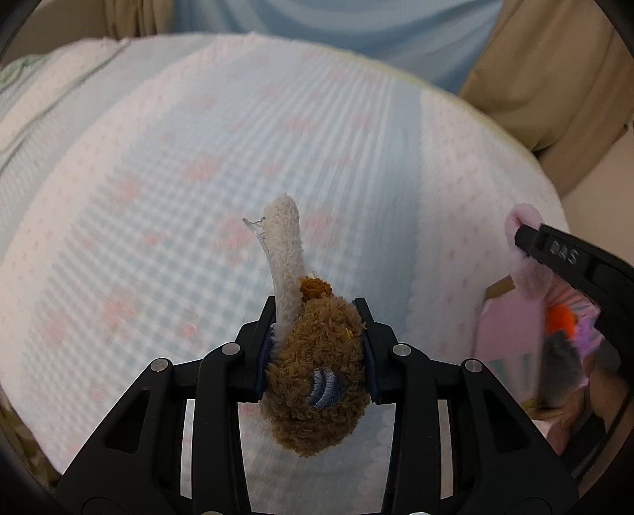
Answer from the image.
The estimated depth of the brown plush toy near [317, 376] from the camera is 8.2 cm.
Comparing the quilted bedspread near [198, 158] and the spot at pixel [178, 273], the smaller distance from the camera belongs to the spot at pixel [178, 273].
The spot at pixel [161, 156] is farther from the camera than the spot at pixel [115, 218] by 5.0 cm.
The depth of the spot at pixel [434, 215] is 28.6 cm.
